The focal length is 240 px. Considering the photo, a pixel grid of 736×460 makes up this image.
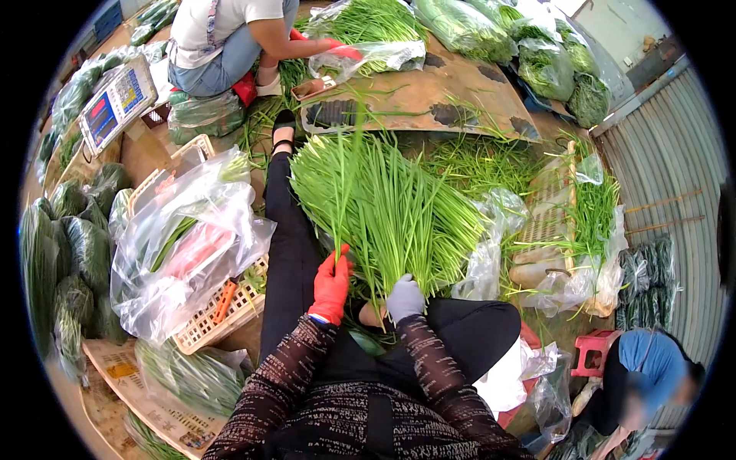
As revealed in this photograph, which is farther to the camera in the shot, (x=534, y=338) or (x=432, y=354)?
(x=534, y=338)

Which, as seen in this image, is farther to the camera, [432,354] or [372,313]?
[372,313]

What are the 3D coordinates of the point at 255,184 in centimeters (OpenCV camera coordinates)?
(-41.3, -17.8, 72.5)

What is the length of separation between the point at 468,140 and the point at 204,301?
42.63 inches

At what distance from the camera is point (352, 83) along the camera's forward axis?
2.505 ft

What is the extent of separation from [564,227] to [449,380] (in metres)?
0.625

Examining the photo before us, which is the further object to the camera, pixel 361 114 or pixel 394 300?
pixel 361 114

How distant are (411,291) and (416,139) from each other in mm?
680

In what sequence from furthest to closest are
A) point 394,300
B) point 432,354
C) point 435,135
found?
point 435,135 → point 394,300 → point 432,354

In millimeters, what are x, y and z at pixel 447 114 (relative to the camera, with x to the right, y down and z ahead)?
(299, -507, 857)

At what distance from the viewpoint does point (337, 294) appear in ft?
1.376

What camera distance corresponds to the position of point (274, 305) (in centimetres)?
45.9

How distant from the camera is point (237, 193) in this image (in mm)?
323

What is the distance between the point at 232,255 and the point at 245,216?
15.4cm

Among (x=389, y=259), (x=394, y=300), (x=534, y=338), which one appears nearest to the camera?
(x=394, y=300)

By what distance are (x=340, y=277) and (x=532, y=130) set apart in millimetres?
1191

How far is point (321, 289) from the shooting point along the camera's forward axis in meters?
0.424

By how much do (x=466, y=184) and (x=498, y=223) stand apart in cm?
21.7

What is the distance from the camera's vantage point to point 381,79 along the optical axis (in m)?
0.802

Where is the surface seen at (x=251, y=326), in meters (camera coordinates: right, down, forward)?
(-0.385, 0.283, 0.619)

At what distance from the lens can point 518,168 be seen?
0.961 metres

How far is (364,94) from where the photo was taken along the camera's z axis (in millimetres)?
758

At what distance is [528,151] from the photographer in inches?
40.91
